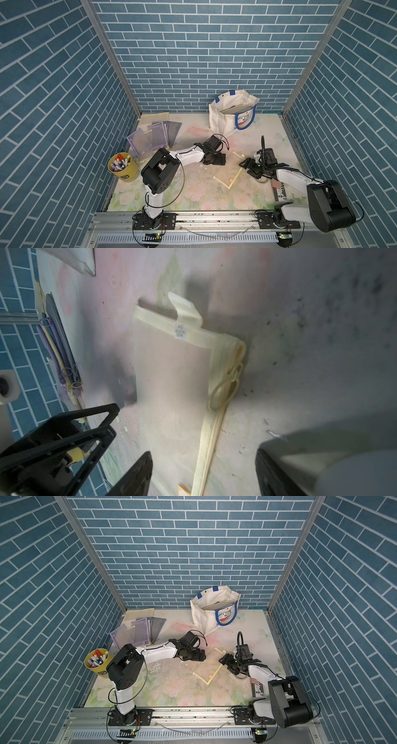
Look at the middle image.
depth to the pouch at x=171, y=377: 13.3 centimeters.
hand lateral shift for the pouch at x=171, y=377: 2.8 centimeters left.
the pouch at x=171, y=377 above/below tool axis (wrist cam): 2.7 centimeters up.
